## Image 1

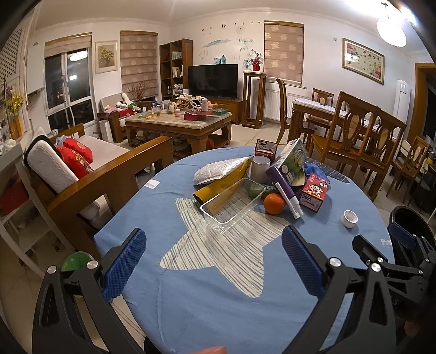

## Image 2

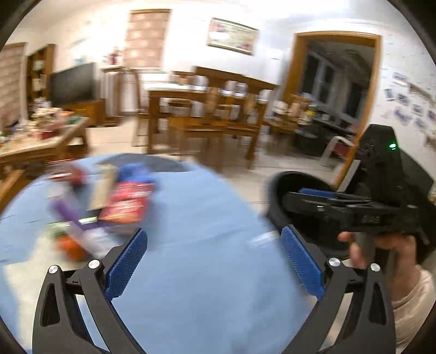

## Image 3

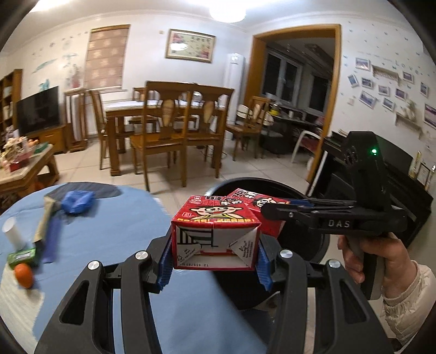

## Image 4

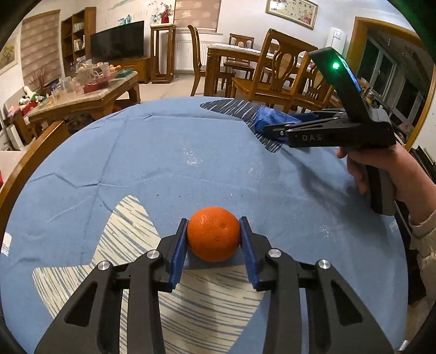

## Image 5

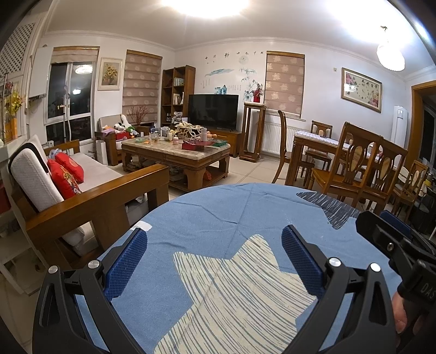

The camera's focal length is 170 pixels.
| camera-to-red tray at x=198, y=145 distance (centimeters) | 179 |
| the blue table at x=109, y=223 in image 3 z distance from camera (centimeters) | 24 |
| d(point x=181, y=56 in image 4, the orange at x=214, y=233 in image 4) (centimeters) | 344 |
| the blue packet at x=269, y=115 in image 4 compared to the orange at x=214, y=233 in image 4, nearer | orange |
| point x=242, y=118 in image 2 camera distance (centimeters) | 166 |
